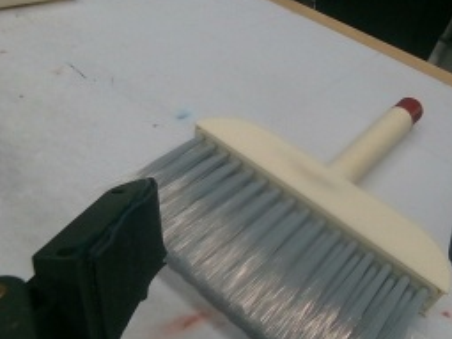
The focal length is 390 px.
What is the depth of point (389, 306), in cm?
17.0
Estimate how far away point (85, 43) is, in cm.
30.6
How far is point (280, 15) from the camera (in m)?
0.455
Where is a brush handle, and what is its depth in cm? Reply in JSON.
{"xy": [355, 160], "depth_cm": 24.5}
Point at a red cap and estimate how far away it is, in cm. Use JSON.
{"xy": [410, 103], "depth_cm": 30.5}
